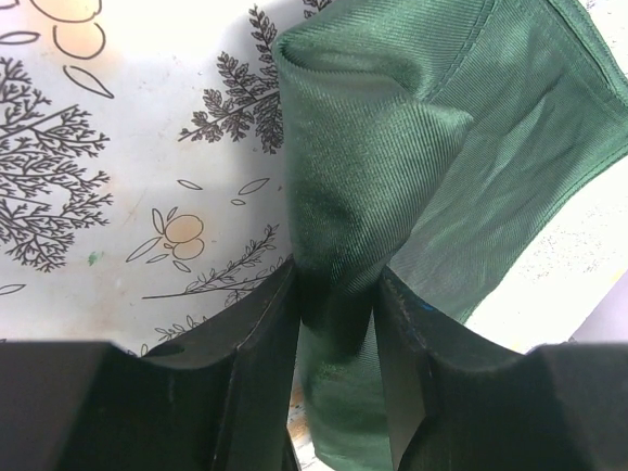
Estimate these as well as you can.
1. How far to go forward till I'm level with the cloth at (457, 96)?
38 mm.
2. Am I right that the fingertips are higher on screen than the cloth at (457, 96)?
No.
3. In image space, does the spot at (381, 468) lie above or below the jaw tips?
Below.
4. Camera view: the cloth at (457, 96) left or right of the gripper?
Right.
